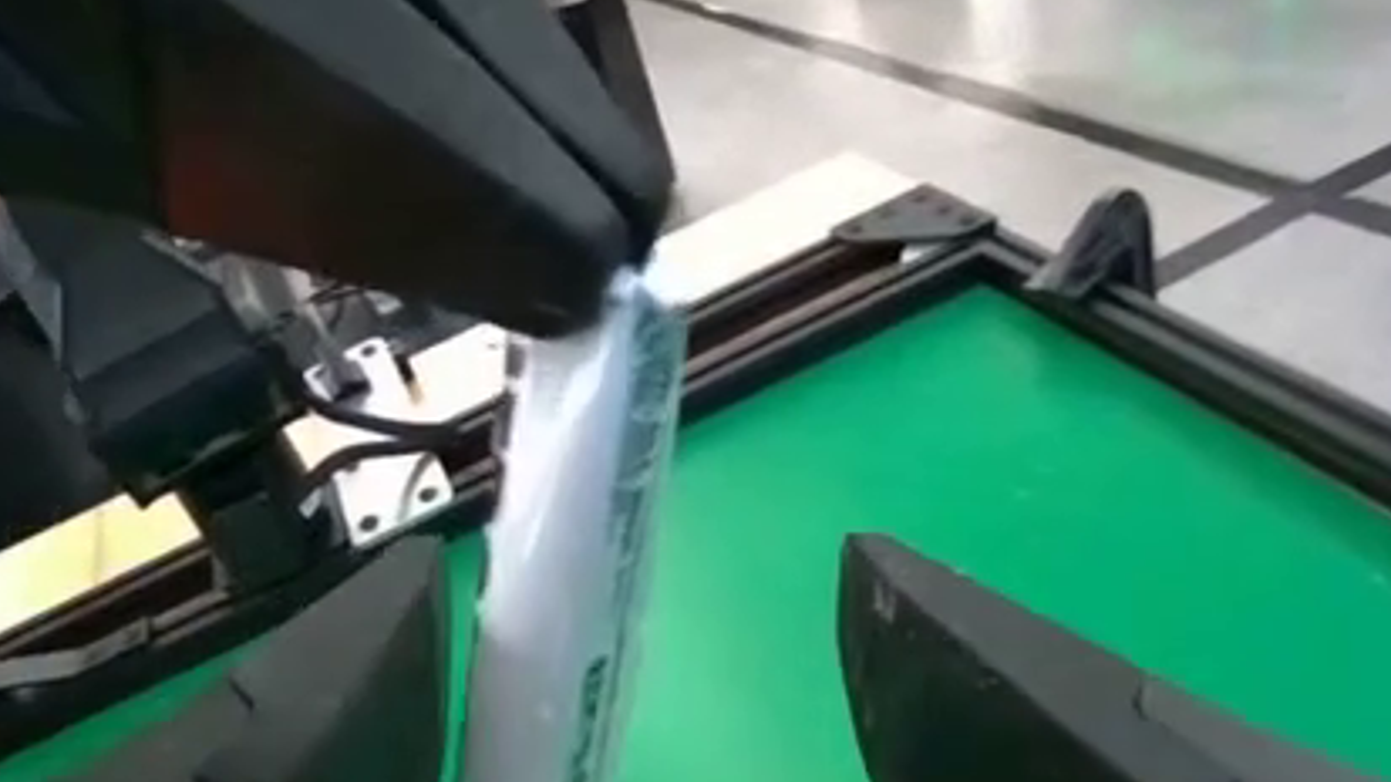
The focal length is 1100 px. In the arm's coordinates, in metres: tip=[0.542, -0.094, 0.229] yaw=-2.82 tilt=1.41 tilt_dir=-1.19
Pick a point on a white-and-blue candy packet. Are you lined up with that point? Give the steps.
White-and-blue candy packet: pixel (574, 615)
Spot straight below the gripper: (647, 590)
Gap right in the picture ≈ -0.003 m
Gap up in the picture ≈ -0.018 m
Picture right, in the arm's axes = (cos(yaw), sin(yaw)) = (cos(-2.82), sin(-2.82)) = (-0.949, -0.316)
Picture up, in the arm's axes = (-sin(yaw), cos(yaw)) = (0.316, -0.949)
Move = gap right × picture right + gap up × picture up = -0.003 × (-0.949, -0.316) + (-0.018) × (0.316, -0.949) = (-0.003, 0.018) m
Target = tip + move = (0.542, -0.094) + (-0.003, 0.018) = (0.539, -0.076) m
Distance to move = √((-0.003)² + 0.018²) = 0.018 m
Lined up (within 0.02 m)? 0.018 < 0.02, so yes
